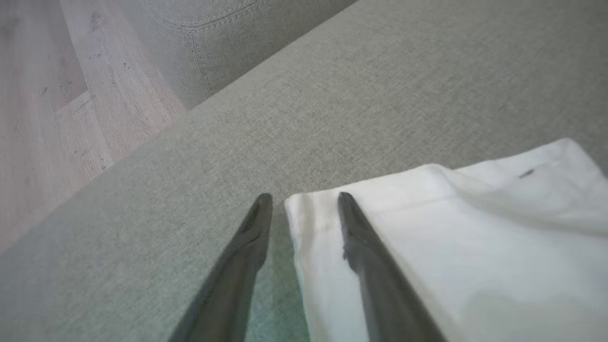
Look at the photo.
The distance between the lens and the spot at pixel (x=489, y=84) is 11.6 centimeters.
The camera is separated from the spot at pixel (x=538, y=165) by 9.5 centimeters.
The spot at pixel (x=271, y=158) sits 12.9 centimeters from the camera.
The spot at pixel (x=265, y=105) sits 15.6 centimeters from the camera.
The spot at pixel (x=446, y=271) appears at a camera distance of 8.6 centimeters.
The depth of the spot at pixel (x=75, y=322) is 10.3 centimeters.
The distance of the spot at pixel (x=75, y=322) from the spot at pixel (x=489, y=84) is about 23.6 centimeters.
